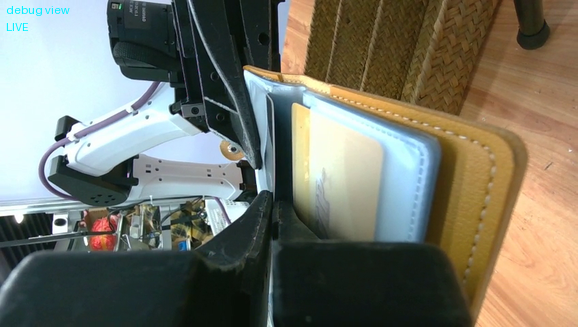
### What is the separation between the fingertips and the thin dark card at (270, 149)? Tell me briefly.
About 2.4 centimeters straight-line.

